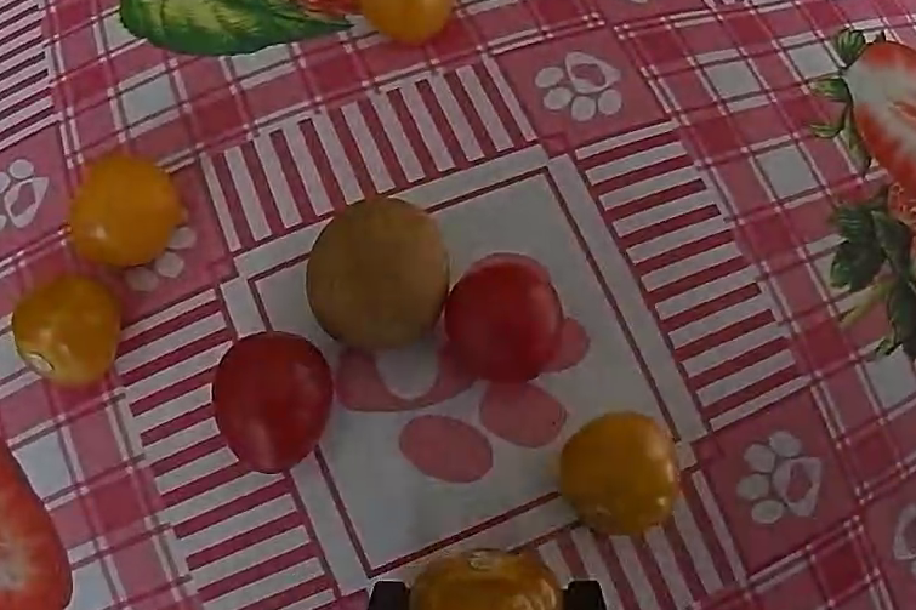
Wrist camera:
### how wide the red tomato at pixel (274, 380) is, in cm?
About 2.0 cm

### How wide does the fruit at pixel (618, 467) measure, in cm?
About 2.0 cm

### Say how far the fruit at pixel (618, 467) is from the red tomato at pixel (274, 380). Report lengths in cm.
About 5.8 cm

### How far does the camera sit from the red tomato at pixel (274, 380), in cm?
About 11.8 cm

